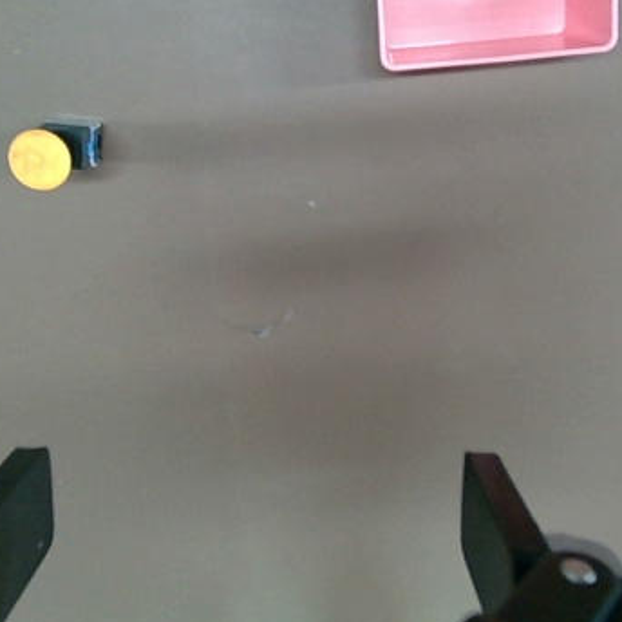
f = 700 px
Q1. Would you say the yellow button is wider than 7.4 cm? (yes/no)
A1. no

Q2. Give the horizontal direction the yellow button has to move in to be centred in the image.
A2. right

